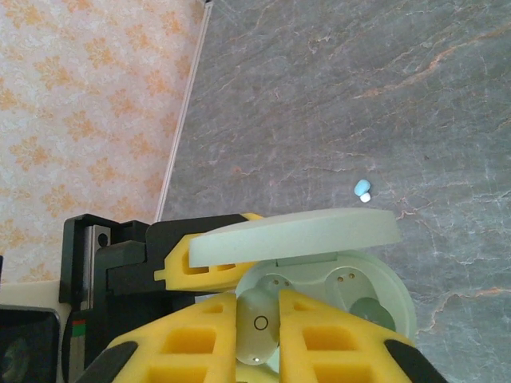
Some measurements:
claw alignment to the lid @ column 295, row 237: right: 8 millimeters, up: 32 millimeters
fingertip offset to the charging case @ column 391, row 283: right: 39 millimeters, up: 7 millimeters, forward: 1 millimeter
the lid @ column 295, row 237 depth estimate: 70 millimeters
